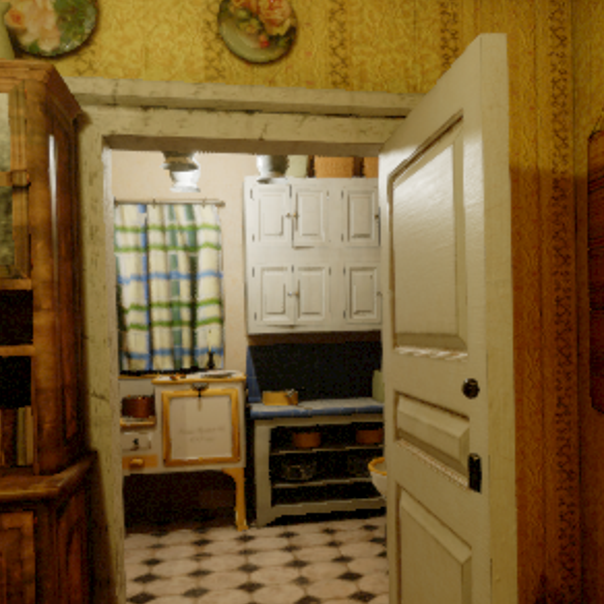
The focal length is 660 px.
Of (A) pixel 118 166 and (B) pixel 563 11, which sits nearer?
(B) pixel 563 11

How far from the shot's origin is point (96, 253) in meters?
2.54

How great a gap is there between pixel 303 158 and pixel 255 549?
275cm

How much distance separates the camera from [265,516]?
4567mm

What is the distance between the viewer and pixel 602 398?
2.54 meters

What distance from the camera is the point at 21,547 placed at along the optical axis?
1915mm

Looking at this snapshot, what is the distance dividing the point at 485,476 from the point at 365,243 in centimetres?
334

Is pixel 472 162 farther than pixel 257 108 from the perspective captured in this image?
No

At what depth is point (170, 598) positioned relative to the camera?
3.42 meters

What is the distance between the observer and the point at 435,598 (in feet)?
6.83

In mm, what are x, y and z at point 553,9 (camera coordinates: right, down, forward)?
(1093, -1248, 2836)

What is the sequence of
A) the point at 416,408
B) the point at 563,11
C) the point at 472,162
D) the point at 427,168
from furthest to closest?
the point at 563,11
the point at 416,408
the point at 427,168
the point at 472,162

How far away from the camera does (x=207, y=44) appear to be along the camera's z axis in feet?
8.72

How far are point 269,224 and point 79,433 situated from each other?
266 cm

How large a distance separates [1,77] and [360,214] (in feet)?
10.1

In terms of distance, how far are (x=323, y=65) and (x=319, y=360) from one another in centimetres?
295

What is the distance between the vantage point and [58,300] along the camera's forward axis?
2194 millimetres

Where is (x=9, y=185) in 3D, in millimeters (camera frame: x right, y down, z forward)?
(-864, -341, 2106)

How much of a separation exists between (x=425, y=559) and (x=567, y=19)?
2316 millimetres

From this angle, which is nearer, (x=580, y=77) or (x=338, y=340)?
(x=580, y=77)

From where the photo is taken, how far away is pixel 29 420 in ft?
7.39

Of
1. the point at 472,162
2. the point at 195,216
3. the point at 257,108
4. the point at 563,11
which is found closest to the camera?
the point at 472,162

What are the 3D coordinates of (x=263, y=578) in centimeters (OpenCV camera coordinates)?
(-20, 155, 363)
